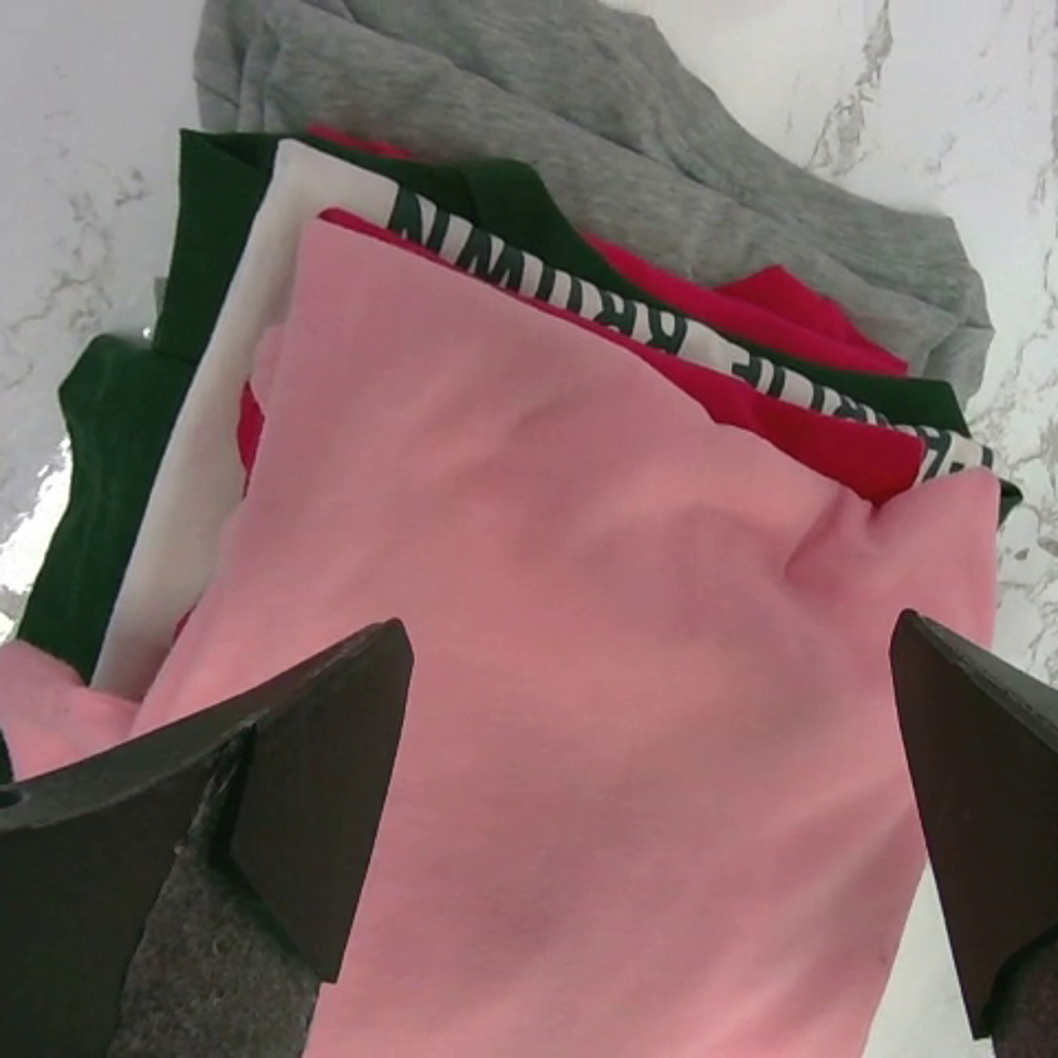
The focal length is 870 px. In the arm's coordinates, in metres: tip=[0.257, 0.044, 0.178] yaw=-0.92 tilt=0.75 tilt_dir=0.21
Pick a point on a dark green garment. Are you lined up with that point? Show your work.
Dark green garment: pixel (122, 397)
Where the gripper would land if lowered straight down: (557, 563)
Error right in the picture ≈ -0.099 m
Error up in the picture ≈ 0.037 m
Picture right, in the arm's axes = (cos(yaw), sin(yaw)) = (cos(-0.92), sin(-0.92)) = (0.606, -0.796)
Picture up, in the arm's axes = (-sin(yaw), cos(yaw)) = (0.796, 0.606)
Move = error right · picture right + error up · picture up = -0.099 · (0.606, -0.796) + 0.037 · (0.796, 0.606) = (-0.031, 0.101) m
Target = tip + move = (0.257, 0.044) + (-0.031, 0.101) = (0.226, 0.145) m
Distance to move = √((-0.031)² + 0.101²) = 0.106 m
Lined up (within 0.02 m)? 0.106 ≥ 0.02, so no
